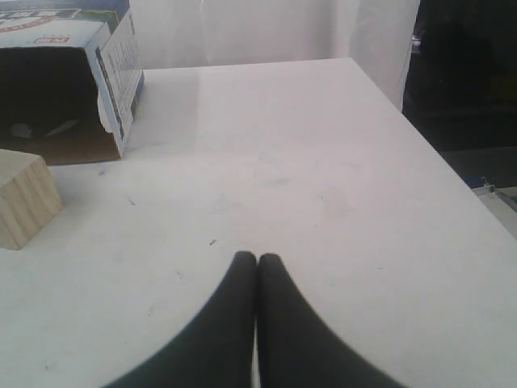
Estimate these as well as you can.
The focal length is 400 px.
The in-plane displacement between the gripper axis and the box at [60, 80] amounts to 22.5 centimeters left and 1.5 centimeters up.
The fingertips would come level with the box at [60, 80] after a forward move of 38.1 centimeters.
